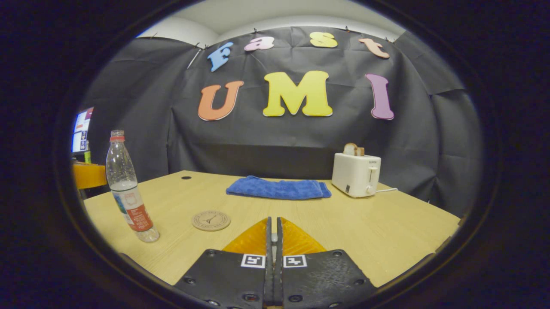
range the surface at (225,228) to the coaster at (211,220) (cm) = 5
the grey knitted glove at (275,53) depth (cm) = Can't see any grey knitted glove.
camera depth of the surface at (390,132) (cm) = 55
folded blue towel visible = 1.
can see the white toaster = 1.
